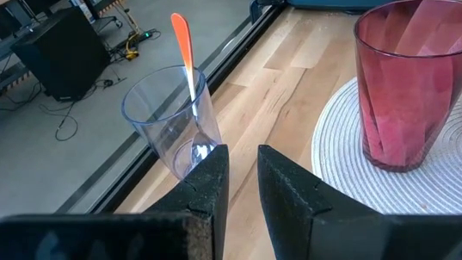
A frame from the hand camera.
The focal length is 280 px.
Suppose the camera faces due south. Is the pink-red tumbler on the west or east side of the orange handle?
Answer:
west
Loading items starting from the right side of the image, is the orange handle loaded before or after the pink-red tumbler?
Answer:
after
